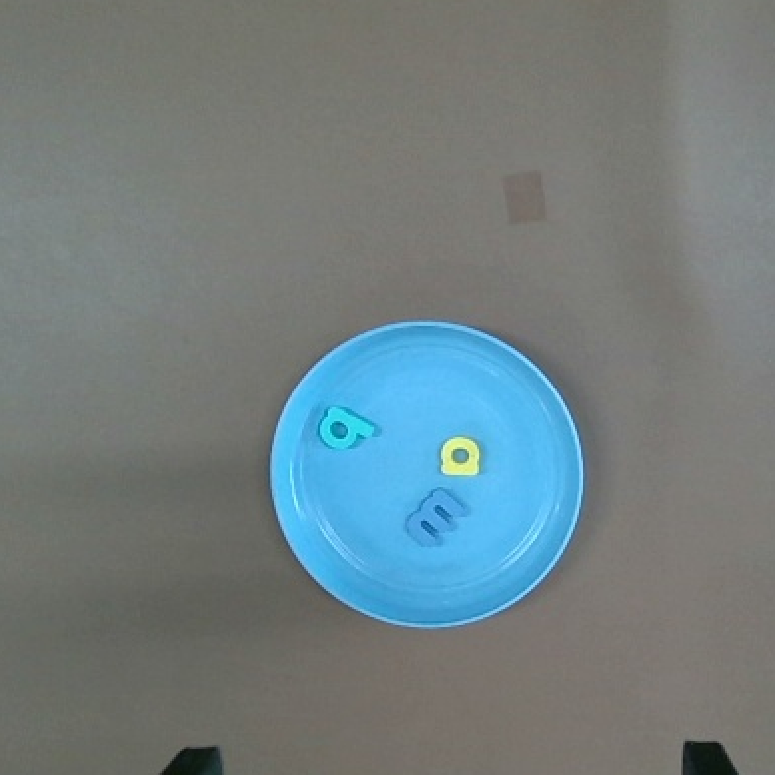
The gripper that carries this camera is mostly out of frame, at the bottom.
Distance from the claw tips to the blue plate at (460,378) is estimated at 35.5 centimeters.
